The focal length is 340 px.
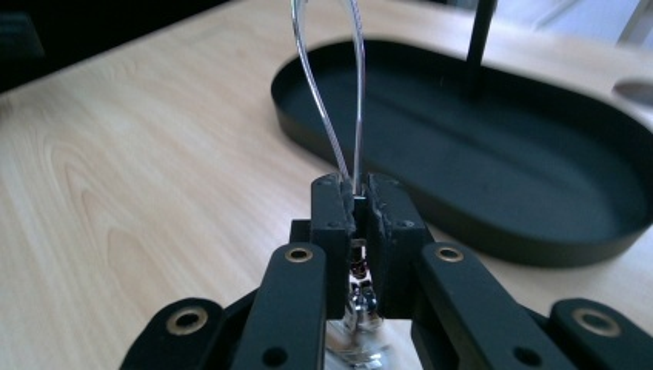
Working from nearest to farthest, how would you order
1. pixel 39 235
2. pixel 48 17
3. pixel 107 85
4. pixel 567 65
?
pixel 39 235, pixel 567 65, pixel 107 85, pixel 48 17

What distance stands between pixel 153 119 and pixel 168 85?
0.217 ft

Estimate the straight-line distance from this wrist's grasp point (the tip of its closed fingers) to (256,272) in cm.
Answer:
11.6

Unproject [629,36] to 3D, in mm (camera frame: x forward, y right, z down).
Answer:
(1207, 1097, -536)

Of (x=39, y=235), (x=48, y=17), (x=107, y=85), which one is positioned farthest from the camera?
(x=48, y=17)

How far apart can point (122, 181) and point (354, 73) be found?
0.24m

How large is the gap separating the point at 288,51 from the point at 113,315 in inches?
13.01

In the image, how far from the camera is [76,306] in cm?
20.0

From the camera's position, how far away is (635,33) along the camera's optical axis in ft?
3.93

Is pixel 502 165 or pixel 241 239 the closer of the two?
pixel 241 239

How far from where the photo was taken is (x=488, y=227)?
180 millimetres

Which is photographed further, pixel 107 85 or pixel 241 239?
pixel 107 85

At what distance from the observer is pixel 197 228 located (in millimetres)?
233

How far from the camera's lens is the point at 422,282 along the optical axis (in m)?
0.07

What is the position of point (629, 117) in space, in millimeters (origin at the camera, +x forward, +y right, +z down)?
(221, 202, -44)

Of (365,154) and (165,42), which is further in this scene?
(165,42)

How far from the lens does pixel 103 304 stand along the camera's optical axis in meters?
0.20

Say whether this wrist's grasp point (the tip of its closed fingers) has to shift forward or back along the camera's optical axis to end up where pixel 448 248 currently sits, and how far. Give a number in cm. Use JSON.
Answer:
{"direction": "back", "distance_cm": 3.9}

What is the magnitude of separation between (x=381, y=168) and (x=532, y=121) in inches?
5.84

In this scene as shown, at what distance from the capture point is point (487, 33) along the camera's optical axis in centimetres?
25.6

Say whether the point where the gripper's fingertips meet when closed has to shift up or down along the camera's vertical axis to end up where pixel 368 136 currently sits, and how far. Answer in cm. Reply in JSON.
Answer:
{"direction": "up", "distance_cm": 4.7}

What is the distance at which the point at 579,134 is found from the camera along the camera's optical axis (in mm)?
252

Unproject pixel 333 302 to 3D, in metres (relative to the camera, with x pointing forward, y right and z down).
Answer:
(0.082, 0.002, 0.029)

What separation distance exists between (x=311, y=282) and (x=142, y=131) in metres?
0.32

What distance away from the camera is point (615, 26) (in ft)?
5.31

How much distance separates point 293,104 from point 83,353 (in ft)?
0.81

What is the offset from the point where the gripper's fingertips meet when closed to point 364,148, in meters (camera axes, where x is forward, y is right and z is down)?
(0.158, 0.022, -0.035)
